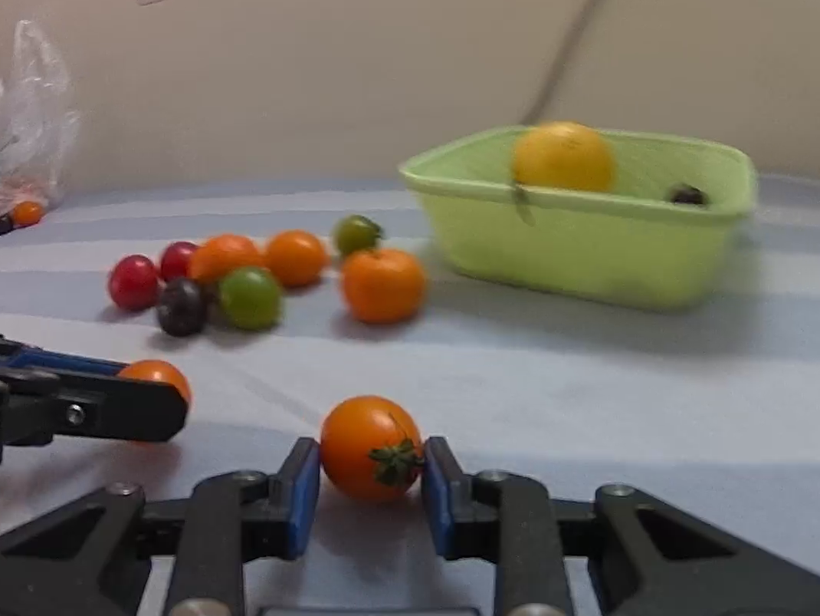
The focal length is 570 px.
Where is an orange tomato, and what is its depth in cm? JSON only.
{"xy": [370, 438], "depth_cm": 13.8}
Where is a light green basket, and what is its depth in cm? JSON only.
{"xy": [625, 247], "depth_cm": 24.0}
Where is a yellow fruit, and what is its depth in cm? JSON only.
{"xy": [557, 154], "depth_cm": 31.8}
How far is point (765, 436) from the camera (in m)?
0.17
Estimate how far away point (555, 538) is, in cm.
7.7
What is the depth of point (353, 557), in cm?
15.9
